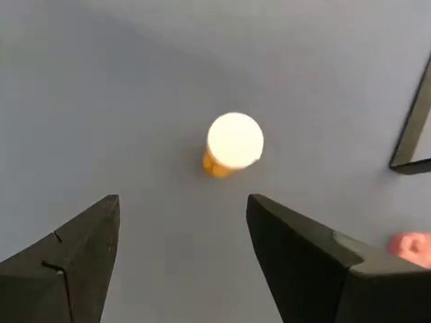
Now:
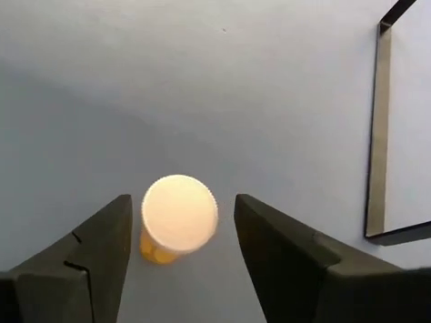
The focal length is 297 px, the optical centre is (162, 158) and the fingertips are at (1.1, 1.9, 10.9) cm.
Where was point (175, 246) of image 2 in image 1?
[229, 163]
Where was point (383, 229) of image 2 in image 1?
[410, 159]
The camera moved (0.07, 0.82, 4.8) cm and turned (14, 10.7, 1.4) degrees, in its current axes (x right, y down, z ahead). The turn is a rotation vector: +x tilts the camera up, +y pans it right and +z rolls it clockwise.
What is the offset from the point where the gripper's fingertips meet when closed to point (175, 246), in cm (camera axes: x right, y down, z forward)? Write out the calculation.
In image 1: (229, 163)
Lens distortion: small, but the point shifts too little to triangulate reliably
Depth by eye ≈ 9.1 cm
Right of the camera = (x − centre x) × depth ÷ focal length = (175 − 162) × 9.1 ÷ 297 = 0.4 cm
Down from the camera = (y − centre y) × depth ÷ focal length = (246 − 158) × 9.1 ÷ 297 = 2.7 cm
From the fingertips = (right, down, depth) − fingertips = (0.4, 2.7, 9.1) − (1.1, 1.9, 10.9) = (-0.7, 0.8, -1.8) cm
Between the fingers? yes
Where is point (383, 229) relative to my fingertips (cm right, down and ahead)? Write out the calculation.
In image 1: (410, 159)
Lens distortion: small
Corrected for the turn = (410, 159) rotated by (-14, -10.7, -1.4) degrees = (333, 224)
Shift in x = 333 − 383 = -50 px
Pixels from centre = 333 − 162 = 171 px
Depth = (focal length × move right − pixels from centre × move ahead) ÷ shift = (297 × 0.07 − 171 × 4.8) ÷ (-50) = (20.79 − 820.8) ÷ (-50) = -800.01 ÷ (-50) = 16.0 cm
Right of the camera ≈ 12.1 cm
Down from the camera ≈ 3.9 cm
From the fingertips = (right, down, depth) − fingertips = (12.1, 3.9, 16.0) − (1.1, 1.9, 10.9) = (11.0, 2.0, 5.1) cm
Between the fingers? no
